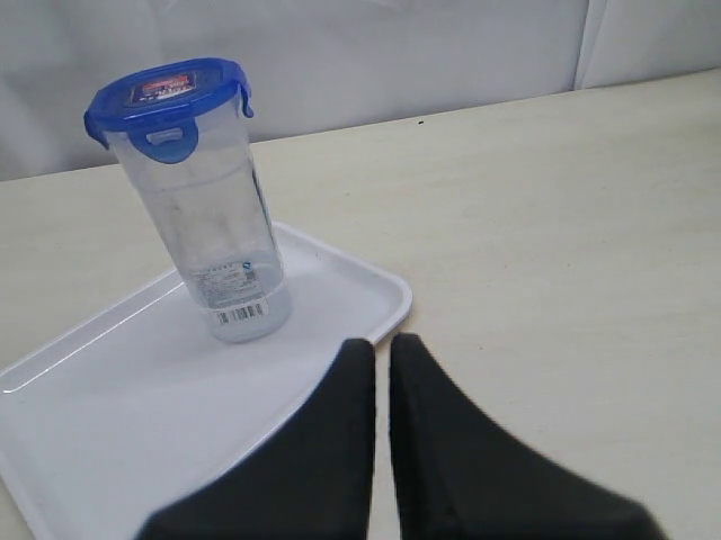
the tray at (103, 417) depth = 352 millimeters.
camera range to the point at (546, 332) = 357 millimeters.
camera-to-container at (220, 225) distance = 313 millimeters.
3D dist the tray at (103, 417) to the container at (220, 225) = 150 millimeters.
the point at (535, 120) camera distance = 625 millimeters.
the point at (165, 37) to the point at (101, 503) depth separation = 320 millimeters.
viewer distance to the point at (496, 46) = 647 millimeters.
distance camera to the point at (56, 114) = 671 millimeters.
